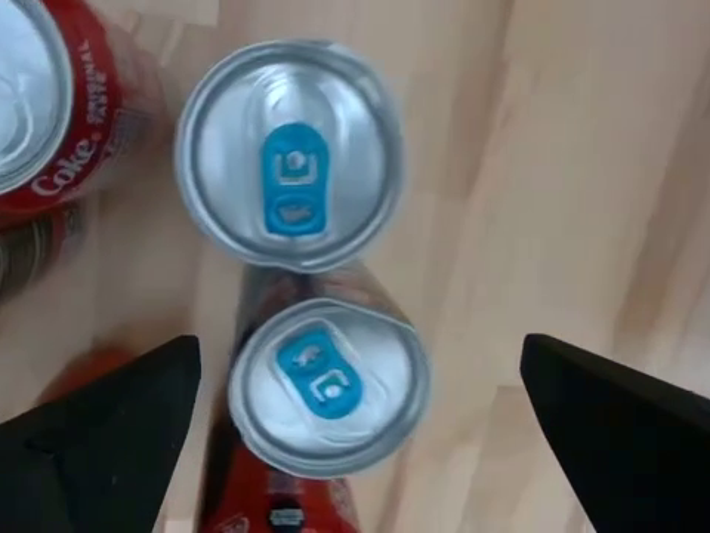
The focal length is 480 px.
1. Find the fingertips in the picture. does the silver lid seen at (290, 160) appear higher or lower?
Higher.
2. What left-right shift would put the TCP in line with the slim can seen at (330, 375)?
0.8 centimetres to the left.
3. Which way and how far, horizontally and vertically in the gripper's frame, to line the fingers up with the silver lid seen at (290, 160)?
1.7 centimetres to the left / 4.1 centimetres up.
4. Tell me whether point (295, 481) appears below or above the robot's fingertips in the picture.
Below.
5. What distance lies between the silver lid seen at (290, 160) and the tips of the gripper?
4.6 centimetres.
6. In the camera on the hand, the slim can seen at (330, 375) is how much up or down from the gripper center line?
1.0 centimetres down.
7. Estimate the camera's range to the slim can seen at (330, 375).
11.8 centimetres.
